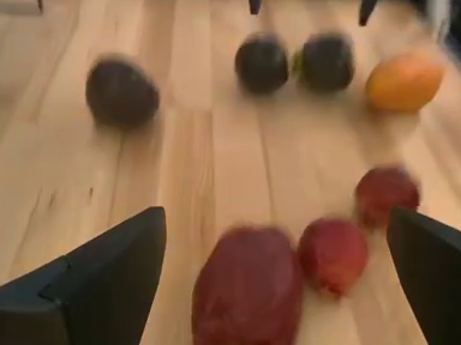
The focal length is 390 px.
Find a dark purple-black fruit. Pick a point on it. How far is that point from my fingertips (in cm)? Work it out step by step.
Where the fingertips would meet: at (284, 225), depth ~ 11.0 cm
Dark purple-black fruit: at (121, 92), depth ~ 31.4 cm
Ahead = object depth - fingertip depth = 31.4 - 11.0 = 20.4 cm
Right of the fingertips ~ -11.3 cm
Down from the fingertips ~ -7.1 cm
Distance = sqrt(ahead**2 + right**2 + down**2) = sqrt(20.4**2 + (-11.3)**2 + (-7.1)**2) = 24.4 cm
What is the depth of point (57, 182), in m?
0.298
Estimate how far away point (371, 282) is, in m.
0.276
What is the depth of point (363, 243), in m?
0.252
